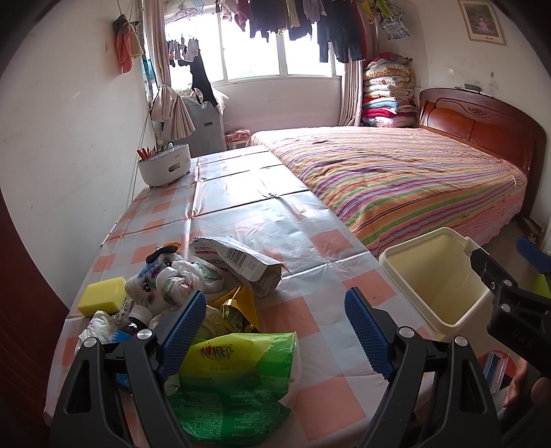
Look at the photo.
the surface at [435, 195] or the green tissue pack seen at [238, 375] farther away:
the surface at [435, 195]
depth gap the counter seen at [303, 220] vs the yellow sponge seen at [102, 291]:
16.4 cm
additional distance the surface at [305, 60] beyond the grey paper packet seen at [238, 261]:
193.4 cm
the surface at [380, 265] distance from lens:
28.3 cm
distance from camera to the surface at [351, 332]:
20.6 cm
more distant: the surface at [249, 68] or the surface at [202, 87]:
the surface at [249, 68]
